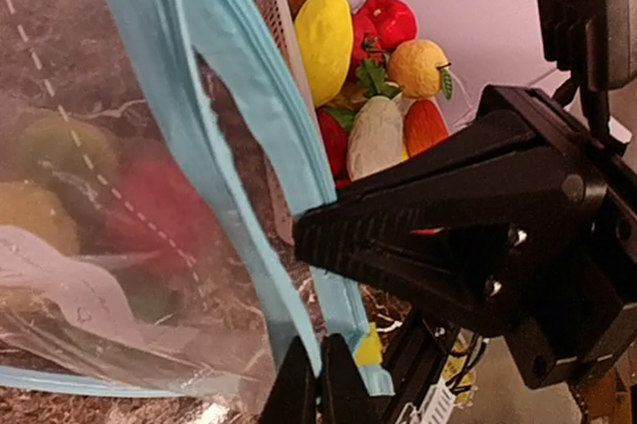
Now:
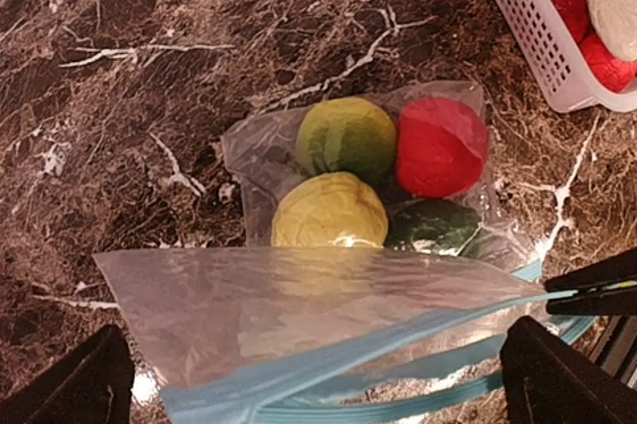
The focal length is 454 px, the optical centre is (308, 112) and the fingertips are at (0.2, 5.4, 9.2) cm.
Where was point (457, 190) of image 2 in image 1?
[162, 266]
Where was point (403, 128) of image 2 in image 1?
[127, 177]
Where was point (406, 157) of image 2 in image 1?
[120, 208]
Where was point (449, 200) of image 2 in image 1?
[152, 274]
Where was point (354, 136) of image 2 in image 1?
[77, 157]
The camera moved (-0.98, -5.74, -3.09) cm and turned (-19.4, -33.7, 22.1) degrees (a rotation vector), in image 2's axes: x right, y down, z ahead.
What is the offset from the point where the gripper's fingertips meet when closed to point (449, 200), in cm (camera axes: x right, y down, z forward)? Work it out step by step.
Match in image 1: (152, 274)
Lens distortion: too large to triangulate
Depth ≈ 30.8 cm
Right of the camera ≈ 10.1 cm
Down from the camera ≈ 6.2 cm
From the fingertips = (right, down, depth) − fingertips = (10.1, 6.2, 30.8) − (0.2, 5.4, 9.2) = (9.9, 0.8, 21.6) cm
Between the fingers? no
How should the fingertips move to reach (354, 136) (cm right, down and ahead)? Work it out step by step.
Match in image 1: (77, 157)
Lens distortion: too large to triangulate
Depth ≈ 29.8 cm
Right of the camera = (x − centre x) × depth ÷ focal length = (354 − 308) × 29.8 ÷ 454 = 3.0 cm
Down from the camera = (y − centre y) × depth ÷ focal length = (136 − 112) × 29.8 ÷ 454 = 1.6 cm
From the fingertips = (right, down, depth) − fingertips = (3.0, 1.6, 29.8) − (0.2, 5.4, 9.2) = (2.8, -3.8, 20.6) cm
Between the fingers? no
